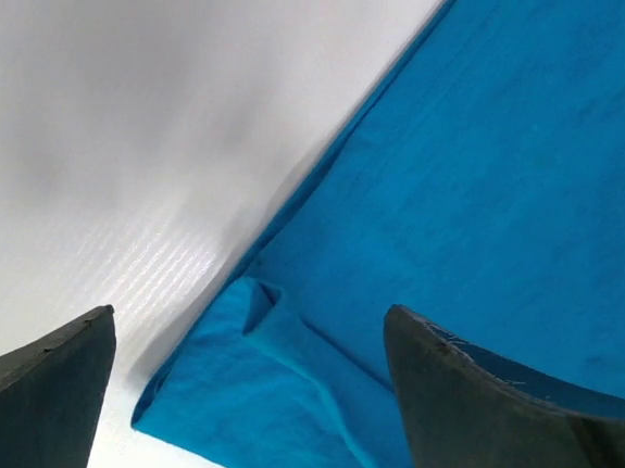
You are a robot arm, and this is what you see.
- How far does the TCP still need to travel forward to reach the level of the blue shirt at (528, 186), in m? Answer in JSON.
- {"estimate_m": 0.068}
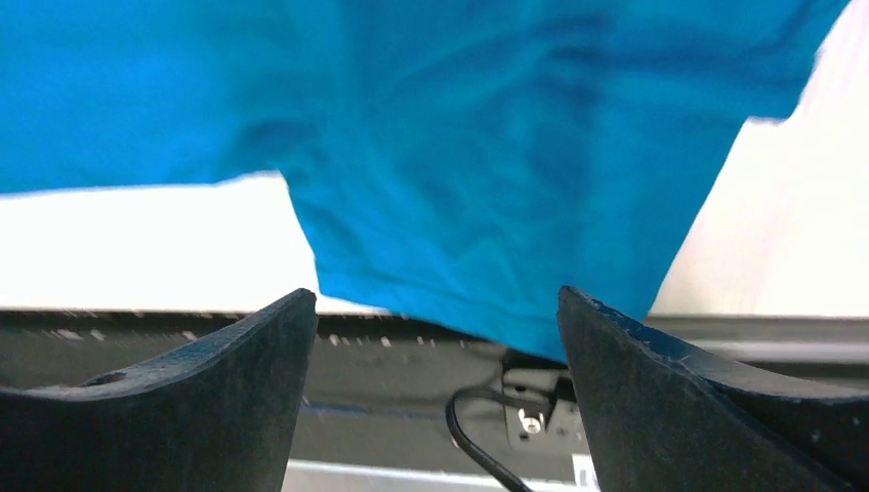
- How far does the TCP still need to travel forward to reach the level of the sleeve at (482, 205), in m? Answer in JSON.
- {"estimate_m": 0.059}
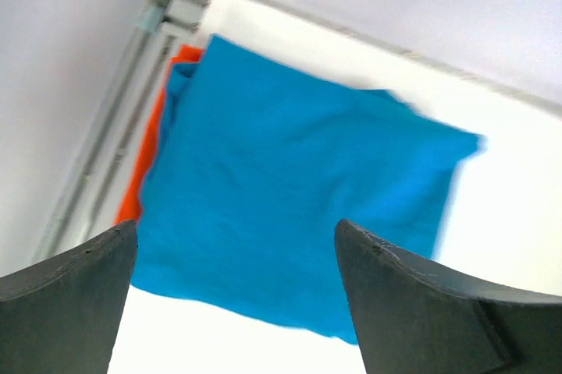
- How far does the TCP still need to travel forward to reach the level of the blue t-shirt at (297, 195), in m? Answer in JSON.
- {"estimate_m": 0.097}
